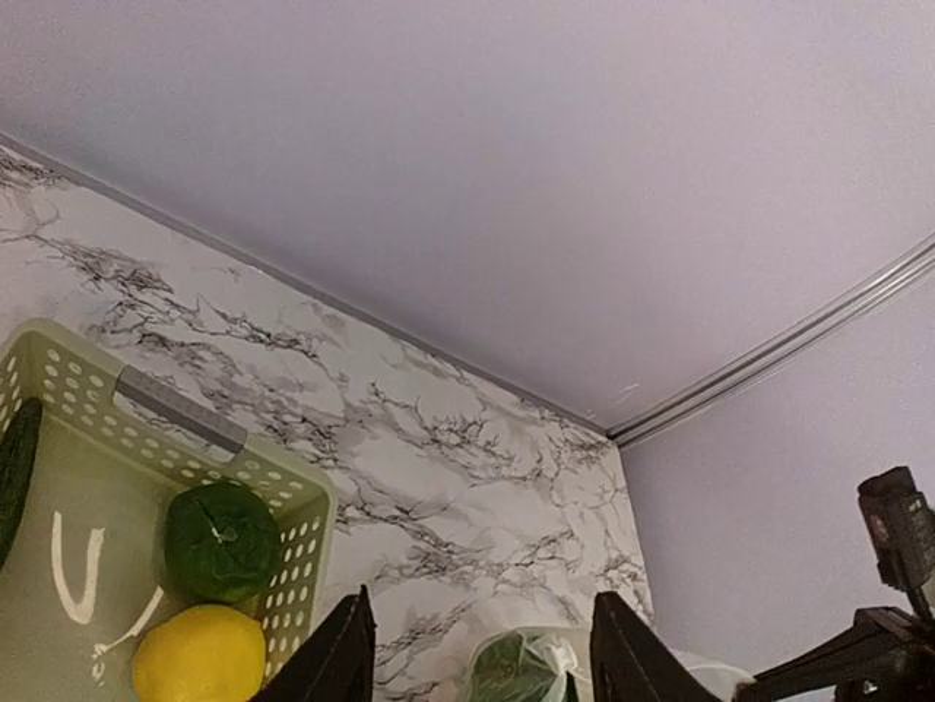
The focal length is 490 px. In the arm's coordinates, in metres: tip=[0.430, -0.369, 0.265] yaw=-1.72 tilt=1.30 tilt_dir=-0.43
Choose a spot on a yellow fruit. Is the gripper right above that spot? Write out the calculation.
Yellow fruit: at (206, 657)
Going straight down, the gripper lands at: (211, 655)
Gap right in the image ≈ -0.002 m
Gap up in the image ≈ -0.001 m
Image right, in the arm's axes = (cos(yaw), sin(yaw)) = (cos(-1.72), sin(-1.72)) = (-0.149, -0.989)
Image up, in the arm's axes = (-sin(yaw), cos(yaw)) = (0.989, -0.149)
Move = gap right · image right + gap up · image up = -0.002 · (-0.149, -0.989) + (-0.001) · (0.989, -0.149) = (-0.001, 0.002) m
Goal = tip + move = (0.430, -0.369) + (-0.001, 0.002) = (0.429, -0.367) m
Distance to move = √((-0.001)² + 0.002²) = 0.002 m
Lined up (within 0.02 m)? 0.002 < 0.02, so yes
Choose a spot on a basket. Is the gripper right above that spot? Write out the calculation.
Basket: at (85, 585)
Going straight down, the gripper lands at: (211, 655)
Gap right in the image ≈ -0.071 m
Gap up in the image ≈ 0.020 m
Image right, in the arm's axes = (cos(yaw), sin(yaw)) = (cos(-1.72), sin(-1.72)) = (-0.149, -0.989)
Image up, in the arm's axes = (-sin(yaw), cos(yaw)) = (0.989, -0.149)
Move = gap right · image right + gap up · image up = -0.071 · (-0.149, -0.989) + 0.020 · (0.989, -0.149) = (0.030, 0.067) m
Goal = tip + move = (0.430, -0.369) + (0.030, 0.067) = (0.460, -0.302) m
Distance to move = √(0.030² + 0.067²) = 0.073 m
Lined up (within 0.02 m)? 0.073 ≥ 0.02, so no
